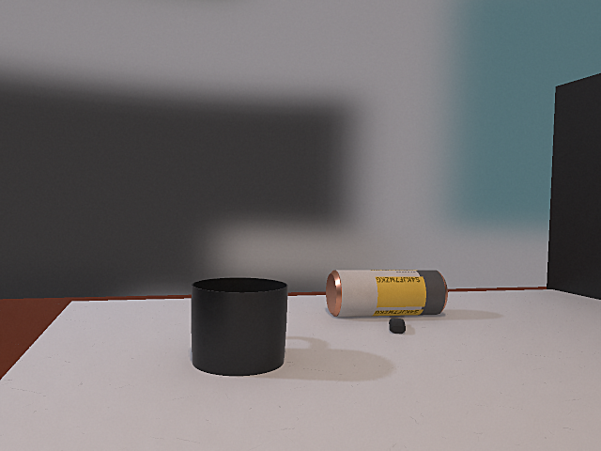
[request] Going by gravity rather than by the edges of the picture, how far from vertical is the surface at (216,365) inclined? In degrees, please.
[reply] 3
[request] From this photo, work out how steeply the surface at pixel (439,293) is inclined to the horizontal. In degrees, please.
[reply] 83
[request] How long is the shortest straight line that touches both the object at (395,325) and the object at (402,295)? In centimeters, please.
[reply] 2.1
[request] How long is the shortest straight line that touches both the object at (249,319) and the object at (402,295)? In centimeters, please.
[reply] 11.5
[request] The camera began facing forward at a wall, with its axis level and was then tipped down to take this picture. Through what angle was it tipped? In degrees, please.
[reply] 2
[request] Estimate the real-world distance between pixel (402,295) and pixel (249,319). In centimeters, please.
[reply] 24.9
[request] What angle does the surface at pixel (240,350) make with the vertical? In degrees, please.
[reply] 2
